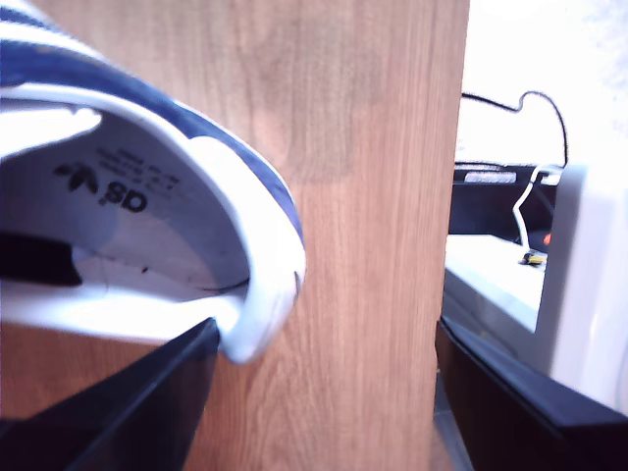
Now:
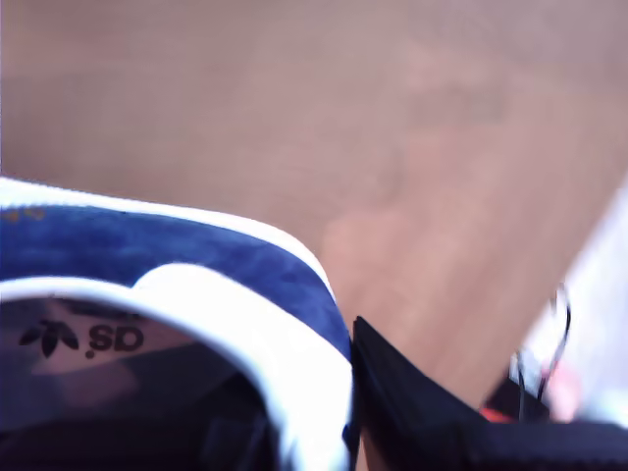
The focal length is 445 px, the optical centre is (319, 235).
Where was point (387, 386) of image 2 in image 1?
on the gripper
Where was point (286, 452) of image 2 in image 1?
moved
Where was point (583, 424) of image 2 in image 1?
on the gripper
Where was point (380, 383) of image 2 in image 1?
on the gripper
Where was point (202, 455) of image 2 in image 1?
on the gripper
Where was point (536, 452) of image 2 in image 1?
on the gripper
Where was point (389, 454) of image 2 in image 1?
on the gripper
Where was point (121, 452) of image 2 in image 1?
on the gripper
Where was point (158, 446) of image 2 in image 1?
on the gripper
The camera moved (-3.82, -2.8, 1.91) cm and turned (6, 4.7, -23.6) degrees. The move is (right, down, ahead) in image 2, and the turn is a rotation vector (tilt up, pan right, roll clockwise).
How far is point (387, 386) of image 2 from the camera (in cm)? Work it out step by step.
Same point in image 1: it moves with the camera, so can't triangulate
Estimated depth: about 9.1 cm
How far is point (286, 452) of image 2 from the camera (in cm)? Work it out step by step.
Same point in image 1: it moved, so can't triangulate
Estimated depth: about 7.8 cm
